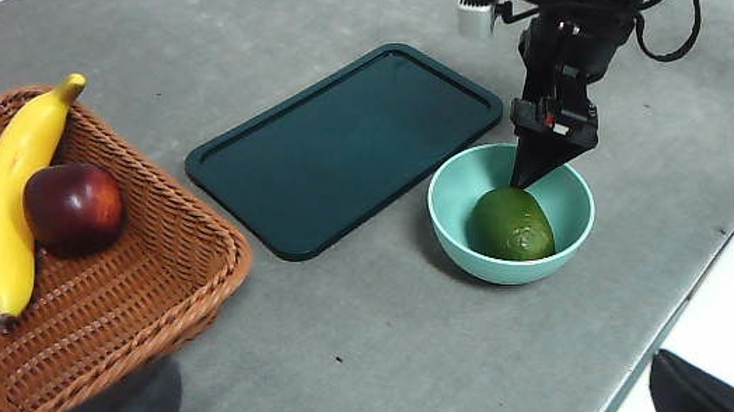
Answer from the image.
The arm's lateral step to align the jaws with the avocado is 6.4 centimeters to the right.
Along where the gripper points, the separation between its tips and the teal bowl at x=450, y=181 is 36.4 centimeters.
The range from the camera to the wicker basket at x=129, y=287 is 46.2 centimeters.
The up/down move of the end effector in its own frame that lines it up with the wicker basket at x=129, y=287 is 13.9 centimeters down.
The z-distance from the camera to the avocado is 45.7 centimeters.
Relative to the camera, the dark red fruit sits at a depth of 44.2 centimeters.
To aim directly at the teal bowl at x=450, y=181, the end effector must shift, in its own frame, down.
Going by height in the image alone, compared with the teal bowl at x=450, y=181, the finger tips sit lower.
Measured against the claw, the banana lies left.
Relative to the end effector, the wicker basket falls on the left.
